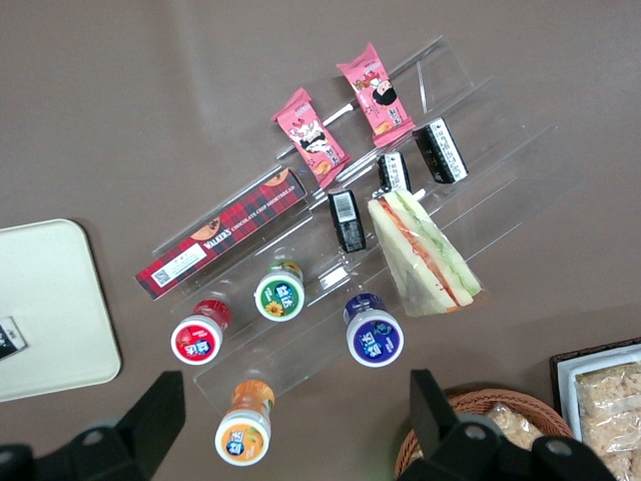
(1) Find the depth of point (566,239).
A: 0.408 meters
B: 0.600 meters
C: 0.277 meters
Solution: B
(2) Which would the camera see as farther away: point (208,257) or the tray seen at (49,302)?
A: point (208,257)
B: the tray seen at (49,302)
Solution: B
(3) distance camera point (218,321)
A: 0.471 meters
B: 0.962 meters
C: 0.231 meters
D: 0.113 meters
Solution: A
